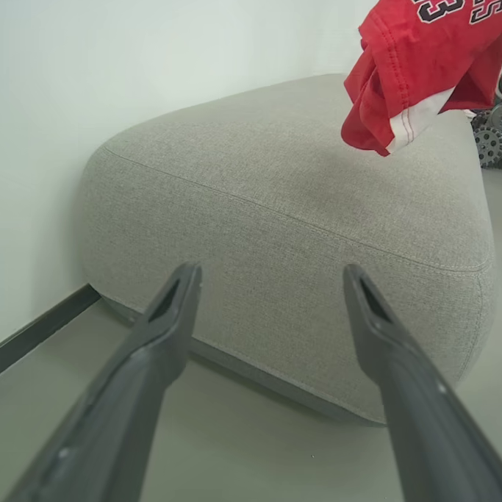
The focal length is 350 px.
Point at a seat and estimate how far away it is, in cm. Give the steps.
Position in the image: (295, 187)
Opposite edges: (86, 163), (494, 297)
Span in the image = √((494 - 86)² + (297 - 163)²) = 429 px
True span ≈ 51.5 cm
Depth = focal length · true span / span in the image = 350 · 51.5 / 429 = 42.0 cm
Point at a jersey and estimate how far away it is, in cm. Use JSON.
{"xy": [420, 62], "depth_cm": 25.1}
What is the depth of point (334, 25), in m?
1.152
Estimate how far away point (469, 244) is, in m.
0.386
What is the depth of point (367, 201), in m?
0.397
